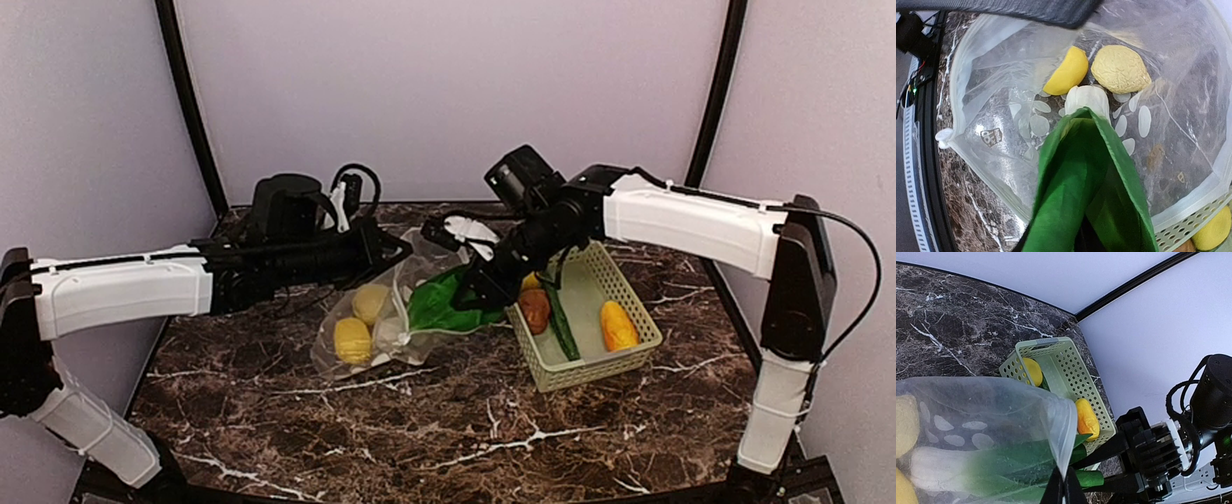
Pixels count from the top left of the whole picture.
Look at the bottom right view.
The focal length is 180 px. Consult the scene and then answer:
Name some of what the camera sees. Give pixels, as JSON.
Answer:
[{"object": "power strip", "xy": [1211, 475]}]

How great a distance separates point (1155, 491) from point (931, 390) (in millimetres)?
323

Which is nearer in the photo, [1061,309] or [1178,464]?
[1178,464]

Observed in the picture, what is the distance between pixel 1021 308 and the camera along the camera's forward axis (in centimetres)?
50.3

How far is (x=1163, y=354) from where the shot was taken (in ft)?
2.079

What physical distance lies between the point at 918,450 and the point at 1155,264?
927mm

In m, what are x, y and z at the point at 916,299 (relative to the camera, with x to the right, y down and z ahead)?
(-0.284, -0.157, 0.254)

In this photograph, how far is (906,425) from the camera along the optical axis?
16.6 cm

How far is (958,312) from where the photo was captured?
32.8 cm

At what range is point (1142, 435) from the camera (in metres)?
0.154

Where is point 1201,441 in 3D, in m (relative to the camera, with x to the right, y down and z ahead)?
(0.160, 0.070, 0.151)

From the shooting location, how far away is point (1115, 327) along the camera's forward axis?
0.754 meters

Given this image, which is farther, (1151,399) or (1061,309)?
(1061,309)

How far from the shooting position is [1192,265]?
0.509 meters

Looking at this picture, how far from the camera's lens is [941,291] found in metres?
0.306

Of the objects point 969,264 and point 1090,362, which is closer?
point 969,264

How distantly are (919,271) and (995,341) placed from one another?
0.261m

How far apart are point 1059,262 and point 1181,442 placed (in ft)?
1.840
